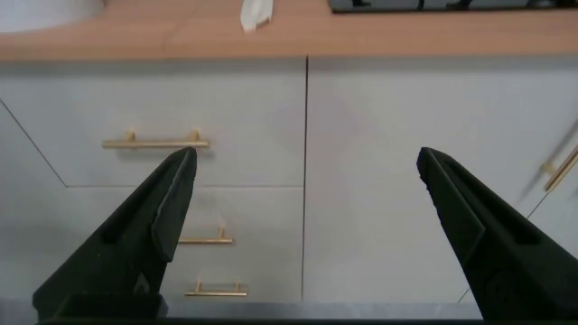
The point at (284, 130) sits 387 mm from the camera.
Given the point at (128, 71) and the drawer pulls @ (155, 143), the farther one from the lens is the drawer pulls @ (155, 143).
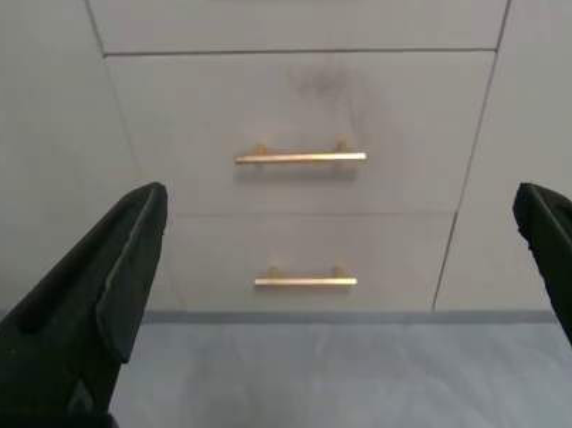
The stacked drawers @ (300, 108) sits 498 mm from the camera.
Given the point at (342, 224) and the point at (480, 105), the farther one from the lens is the point at (342, 224).
